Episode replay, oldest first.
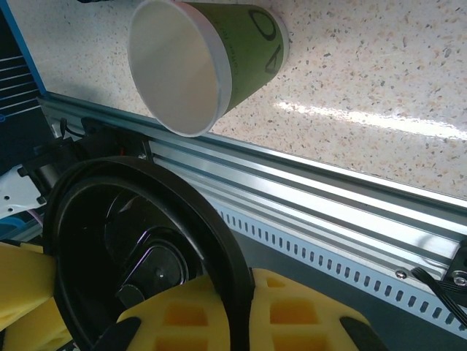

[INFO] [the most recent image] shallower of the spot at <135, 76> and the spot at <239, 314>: spot at <239, 314>
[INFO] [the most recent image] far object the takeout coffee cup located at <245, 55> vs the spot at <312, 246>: spot at <312, 246>
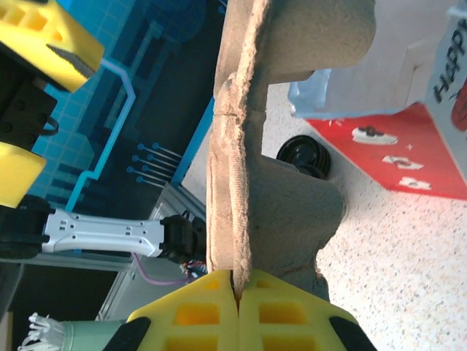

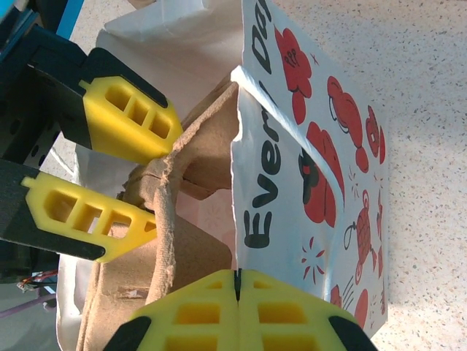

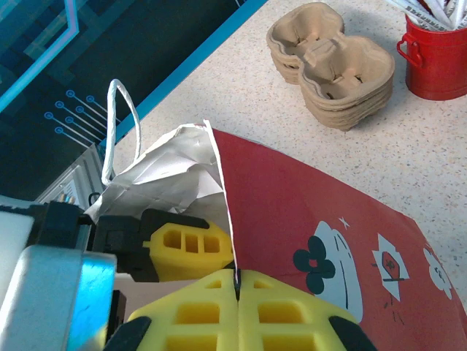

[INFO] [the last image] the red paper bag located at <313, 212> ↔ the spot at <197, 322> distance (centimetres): 7.2
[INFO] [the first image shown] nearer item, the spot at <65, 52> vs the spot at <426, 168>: spot at <426, 168>
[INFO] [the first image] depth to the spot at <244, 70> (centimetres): 18.9
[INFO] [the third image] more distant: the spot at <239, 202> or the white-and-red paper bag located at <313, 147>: white-and-red paper bag located at <313, 147>
